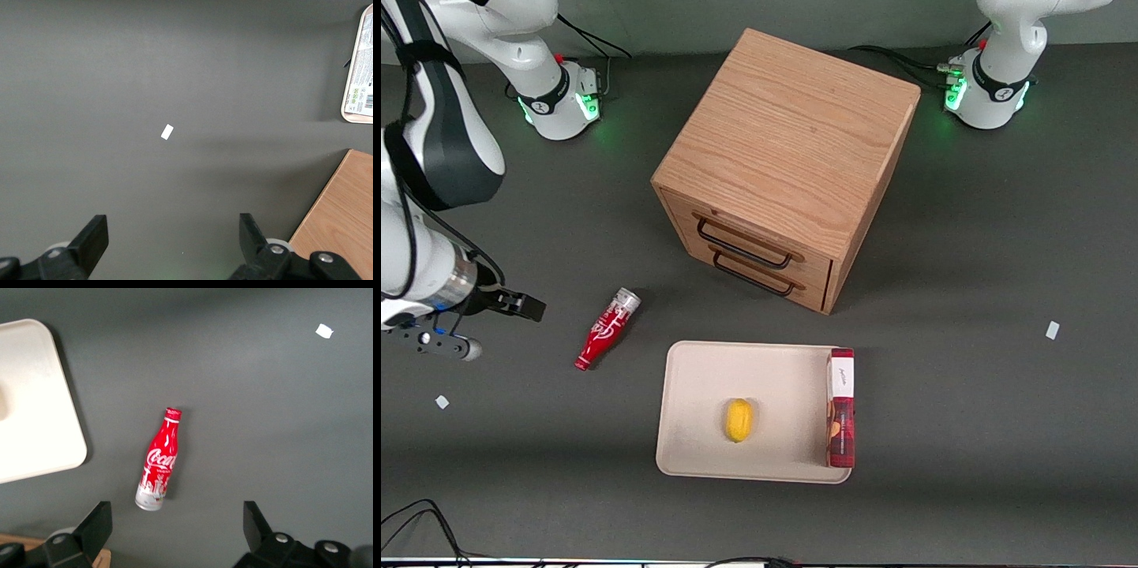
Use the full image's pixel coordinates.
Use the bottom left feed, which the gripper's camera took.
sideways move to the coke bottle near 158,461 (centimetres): left 4.4
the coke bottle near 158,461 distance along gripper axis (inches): 9.0
